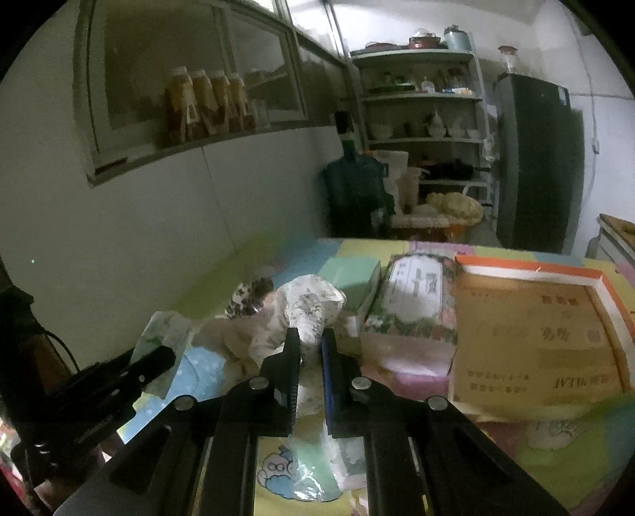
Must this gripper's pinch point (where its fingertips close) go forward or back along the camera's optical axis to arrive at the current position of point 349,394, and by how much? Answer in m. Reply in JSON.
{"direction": "back", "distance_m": 0.055}

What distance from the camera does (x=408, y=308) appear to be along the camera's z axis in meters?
0.204

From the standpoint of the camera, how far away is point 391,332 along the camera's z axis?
18.8 cm

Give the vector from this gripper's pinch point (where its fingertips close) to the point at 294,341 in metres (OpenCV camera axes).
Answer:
(-0.009, -0.004, -0.017)

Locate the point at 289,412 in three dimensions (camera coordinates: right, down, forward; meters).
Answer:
(-0.007, 0.045, 0.069)

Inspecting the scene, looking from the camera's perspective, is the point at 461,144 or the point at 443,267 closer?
the point at 443,267

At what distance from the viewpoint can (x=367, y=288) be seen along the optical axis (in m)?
0.229

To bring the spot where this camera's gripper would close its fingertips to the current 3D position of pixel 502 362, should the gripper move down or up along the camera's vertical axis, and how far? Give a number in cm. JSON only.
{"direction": "down", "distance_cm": 5.4}

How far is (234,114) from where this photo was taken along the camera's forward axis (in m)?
0.493

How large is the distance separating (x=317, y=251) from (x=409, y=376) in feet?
1.015

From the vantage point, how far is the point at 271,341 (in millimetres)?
152

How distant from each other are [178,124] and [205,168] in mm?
116

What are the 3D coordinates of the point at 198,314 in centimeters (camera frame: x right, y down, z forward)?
(-18.5, 7.1, 36.5)

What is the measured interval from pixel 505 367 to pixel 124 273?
513 millimetres

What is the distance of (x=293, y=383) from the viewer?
3.26 inches

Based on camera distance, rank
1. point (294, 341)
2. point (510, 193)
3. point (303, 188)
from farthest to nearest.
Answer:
point (510, 193), point (303, 188), point (294, 341)

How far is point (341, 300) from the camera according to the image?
0.505ft

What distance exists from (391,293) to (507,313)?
0.536 ft

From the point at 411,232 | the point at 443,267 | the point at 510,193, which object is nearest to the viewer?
the point at 443,267

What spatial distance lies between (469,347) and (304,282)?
0.609ft

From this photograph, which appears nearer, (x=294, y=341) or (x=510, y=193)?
(x=294, y=341)

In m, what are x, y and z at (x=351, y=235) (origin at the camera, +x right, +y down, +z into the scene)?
(0.171, -0.158, 1.072)

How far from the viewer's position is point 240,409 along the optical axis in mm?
63

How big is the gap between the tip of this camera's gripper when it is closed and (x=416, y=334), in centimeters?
9.6

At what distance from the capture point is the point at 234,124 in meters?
0.501
